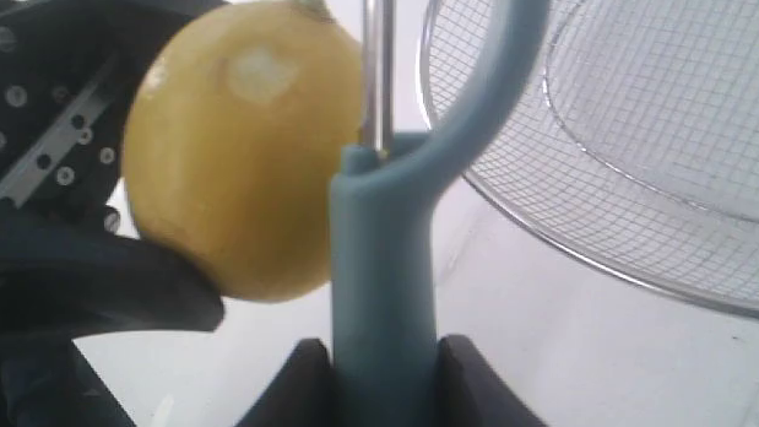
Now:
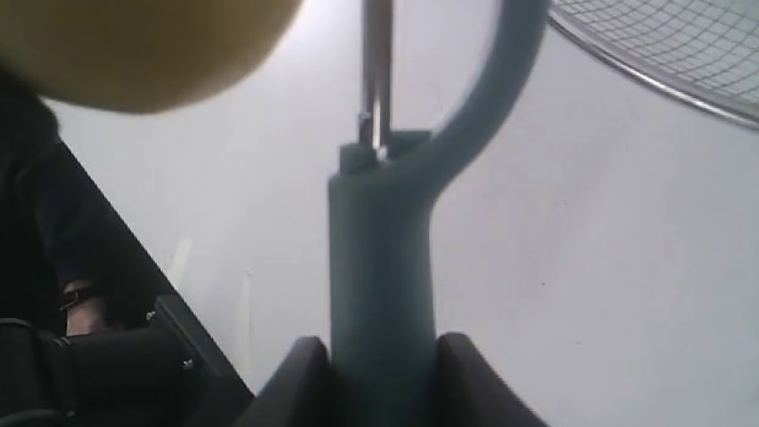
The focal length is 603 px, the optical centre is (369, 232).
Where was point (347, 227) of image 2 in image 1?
moved
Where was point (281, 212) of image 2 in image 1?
[266, 369]
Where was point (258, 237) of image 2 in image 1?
[242, 393]
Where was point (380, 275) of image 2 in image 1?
moved
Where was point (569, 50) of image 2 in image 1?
[517, 230]
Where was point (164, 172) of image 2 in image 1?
[149, 332]
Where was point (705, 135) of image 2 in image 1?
[630, 299]
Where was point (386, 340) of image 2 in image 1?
moved
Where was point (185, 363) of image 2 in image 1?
out of view
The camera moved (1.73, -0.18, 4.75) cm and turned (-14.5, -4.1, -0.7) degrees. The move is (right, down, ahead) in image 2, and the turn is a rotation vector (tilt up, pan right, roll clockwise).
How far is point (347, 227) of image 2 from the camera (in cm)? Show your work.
In image 1: it moved, so can't triangulate
Depth by eye: about 10.1 cm
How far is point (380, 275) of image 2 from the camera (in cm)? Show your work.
In image 1: it moved, so can't triangulate
Depth by eye: about 10.0 cm
